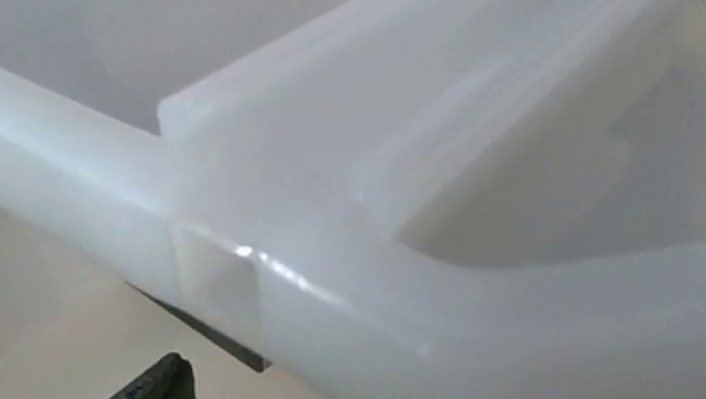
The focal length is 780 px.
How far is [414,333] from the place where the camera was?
0.185 ft

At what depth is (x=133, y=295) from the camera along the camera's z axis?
0.898 ft

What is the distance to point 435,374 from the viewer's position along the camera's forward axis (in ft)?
0.18

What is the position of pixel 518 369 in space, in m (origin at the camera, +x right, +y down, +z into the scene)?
(0.012, 0.012, 0.056)

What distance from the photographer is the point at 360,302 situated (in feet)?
0.19

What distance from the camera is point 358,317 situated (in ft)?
0.19

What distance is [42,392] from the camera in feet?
0.98

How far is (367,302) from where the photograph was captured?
0.189ft

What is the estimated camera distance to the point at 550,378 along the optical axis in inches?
2.20

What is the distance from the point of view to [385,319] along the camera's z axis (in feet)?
0.19
